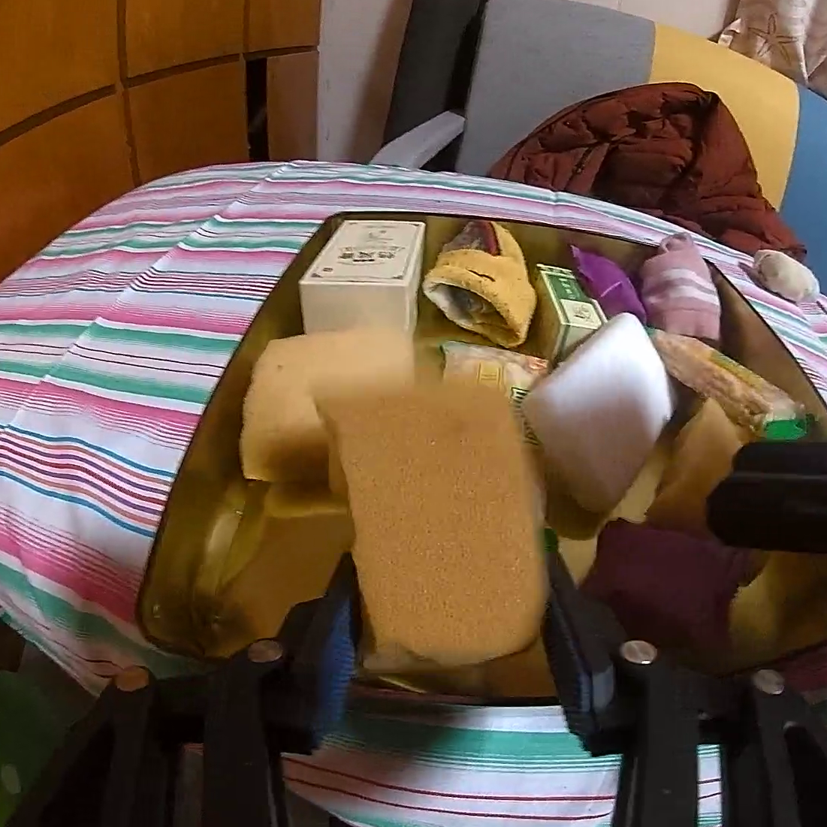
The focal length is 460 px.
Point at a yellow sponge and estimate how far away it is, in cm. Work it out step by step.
Location: (437, 470)
Edges: (416, 386), (464, 665)
Size in pixels = √((464 − 416)² + (665 − 386)²) = 283 px
True size ≈ 6.0 cm
Depth = focal length × true size / size in pixels = 460 × 6.0 / 283 = 9.8 cm
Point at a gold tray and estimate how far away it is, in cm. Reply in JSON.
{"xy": [207, 538], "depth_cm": 14.5}
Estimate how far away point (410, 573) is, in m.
0.088
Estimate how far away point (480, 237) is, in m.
0.251
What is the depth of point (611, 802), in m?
0.111
